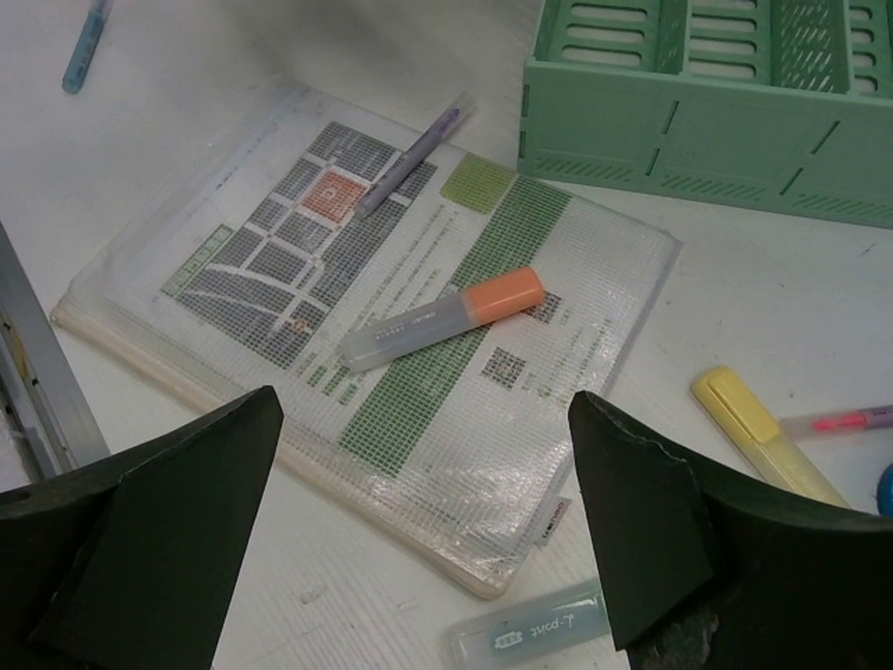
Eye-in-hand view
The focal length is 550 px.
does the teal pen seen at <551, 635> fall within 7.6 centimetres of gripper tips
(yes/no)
No.

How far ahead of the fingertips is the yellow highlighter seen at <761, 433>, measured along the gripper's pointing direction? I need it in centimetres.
Approximately 5.7 centimetres.

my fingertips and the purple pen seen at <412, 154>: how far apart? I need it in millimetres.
Approximately 259 millimetres.

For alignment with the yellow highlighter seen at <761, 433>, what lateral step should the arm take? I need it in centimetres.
Right by 16.5 centimetres.

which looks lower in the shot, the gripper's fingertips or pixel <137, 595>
Pixel <137, 595>.

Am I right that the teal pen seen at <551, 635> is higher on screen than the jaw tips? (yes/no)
No.

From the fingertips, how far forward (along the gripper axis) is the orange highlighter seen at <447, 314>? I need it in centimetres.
Approximately 12.7 centimetres.

